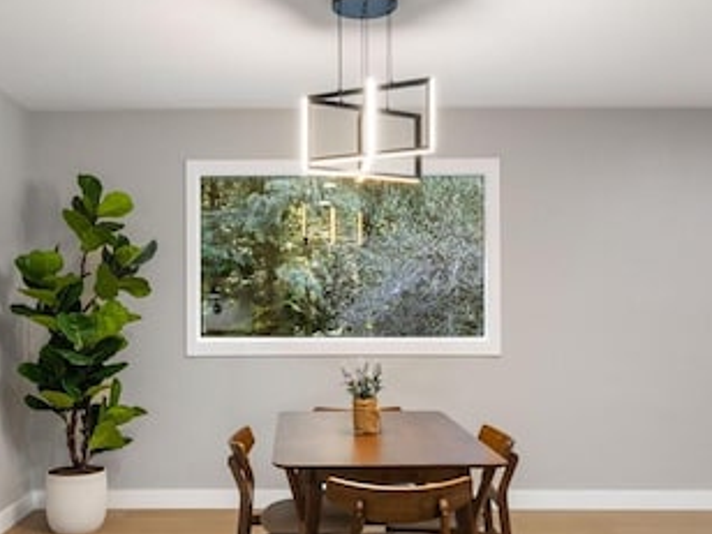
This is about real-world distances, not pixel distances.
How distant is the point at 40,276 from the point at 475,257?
2616 millimetres

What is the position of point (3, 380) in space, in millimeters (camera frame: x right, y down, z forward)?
(-1973, 634, 4178)

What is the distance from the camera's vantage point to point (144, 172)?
189 inches

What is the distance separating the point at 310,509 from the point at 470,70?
2551 millimetres

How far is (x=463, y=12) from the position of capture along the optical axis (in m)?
3.31

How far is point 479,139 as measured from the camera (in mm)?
4975

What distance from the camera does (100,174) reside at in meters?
4.76

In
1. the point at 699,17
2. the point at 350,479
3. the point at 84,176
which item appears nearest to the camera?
the point at 350,479

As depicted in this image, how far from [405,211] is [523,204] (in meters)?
0.72

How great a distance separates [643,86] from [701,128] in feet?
2.58

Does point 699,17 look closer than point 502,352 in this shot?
Yes

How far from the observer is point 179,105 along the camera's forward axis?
4710 mm

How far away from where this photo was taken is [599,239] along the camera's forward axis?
4.99 m

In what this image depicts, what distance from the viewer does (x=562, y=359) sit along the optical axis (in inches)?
194

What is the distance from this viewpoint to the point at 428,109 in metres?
2.89

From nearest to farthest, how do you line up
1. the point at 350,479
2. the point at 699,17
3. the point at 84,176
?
the point at 350,479
the point at 699,17
the point at 84,176

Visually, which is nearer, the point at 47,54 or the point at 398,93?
the point at 47,54

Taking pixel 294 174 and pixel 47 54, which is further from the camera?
pixel 294 174

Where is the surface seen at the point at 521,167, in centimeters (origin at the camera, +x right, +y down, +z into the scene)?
(101, -61, 499)

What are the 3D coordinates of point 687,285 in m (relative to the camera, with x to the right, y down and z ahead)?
(2.04, 0.13, 5.03)

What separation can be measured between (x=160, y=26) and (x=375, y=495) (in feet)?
7.32

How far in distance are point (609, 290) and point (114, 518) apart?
3.31m

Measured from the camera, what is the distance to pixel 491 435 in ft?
10.9
